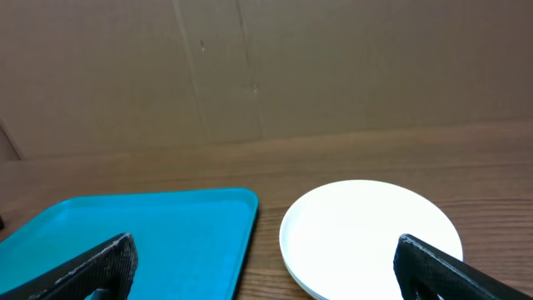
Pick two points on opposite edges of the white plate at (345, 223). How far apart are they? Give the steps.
Actual span ≈ 18.3 cm
Edge pixels: (280, 238), (460, 241)
Apparent span = √((460 − 280)² + (241 − 238)²) = 180 px
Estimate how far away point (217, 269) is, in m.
0.32
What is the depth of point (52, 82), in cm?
71.4
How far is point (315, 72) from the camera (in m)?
0.56
